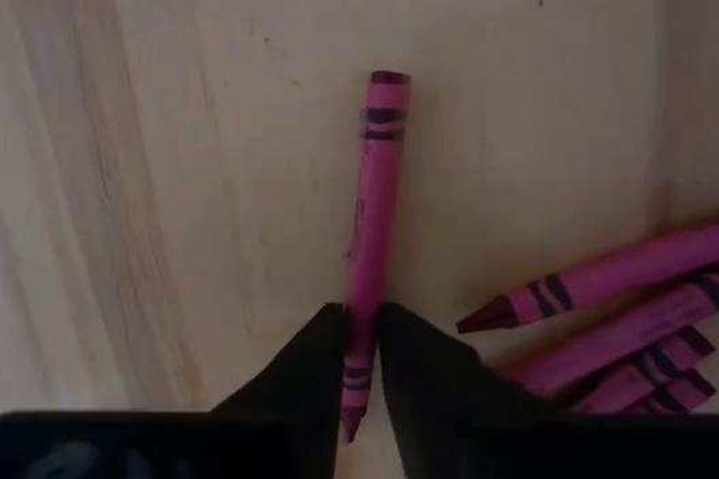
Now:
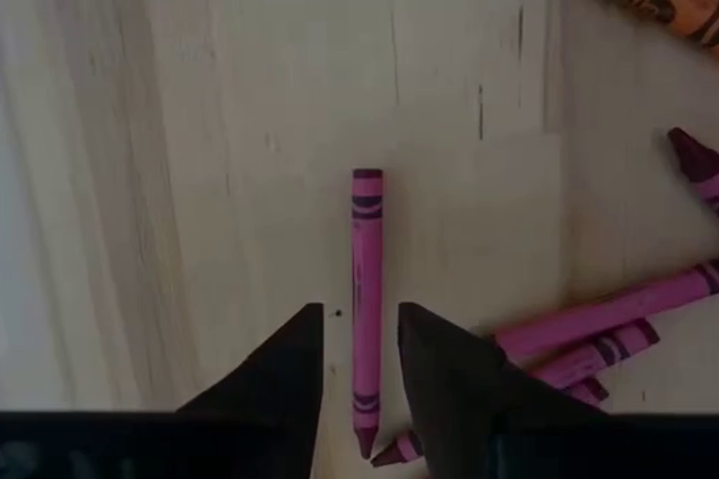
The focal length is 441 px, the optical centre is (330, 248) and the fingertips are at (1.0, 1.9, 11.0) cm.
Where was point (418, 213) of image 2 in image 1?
[454, 123]
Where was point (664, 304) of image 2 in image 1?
out of view
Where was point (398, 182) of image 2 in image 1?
[428, 84]
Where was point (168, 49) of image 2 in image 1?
out of view
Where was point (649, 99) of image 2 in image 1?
out of view
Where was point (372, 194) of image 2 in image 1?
[393, 107]
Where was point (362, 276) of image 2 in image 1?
[367, 214]
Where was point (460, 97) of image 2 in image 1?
out of view
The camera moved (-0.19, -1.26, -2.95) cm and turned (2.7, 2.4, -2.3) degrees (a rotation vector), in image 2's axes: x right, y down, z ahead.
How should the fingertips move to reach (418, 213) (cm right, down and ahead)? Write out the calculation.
Match in image 1: (454, 123)
Lens distortion: small
Corrected for the turn = (454, 123) rotated by (-2.7, -2.4, 2.3) degrees = (437, 151)
Disparity in y = 151 − 213 = -62 px
Pixels from centre = 151 − 248 = -97 px
Depth = (focal length × move down − pixels from centre × move ahead) / disparity = (441 × (-1.26) − (-97) × (-2.95)) / (-62) = (-555.66 − 286.15) / (-62) = -841.81 / (-62) = 13.6 cm
Right of the camera = (x − centre x) × depth / focal length = (418 − 330) × 13.6 / 441 = 2.7 cm
Down from the camera = (y − centre y) × depth / focal length = (213 − 248) × 13.6 / 441 = -1.1 cm
From the fingertips = (right, down, depth) − fingertips = (2.7, -1.1, 13.6) − (1.0, 1.9, 11.0) = (1.7, -3.0, 2.6) cm
Would closing now pinch that exact spot? no
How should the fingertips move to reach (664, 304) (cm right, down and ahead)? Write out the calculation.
Match in image 1: out of view, so can't triangulate
Depth by eye ≈ 11.8 cm
Right of the camera ≈ 9.1 cm
Down from the camera ≈ 1.5 cm
From the fingertips = (right, down, depth) − fingertips = (9.1, 1.5, 11.8) − (1.0, 1.9, 11.0) = (8.1, -0.4, 0.8) cm
Would closing now pinch that exact spot? no
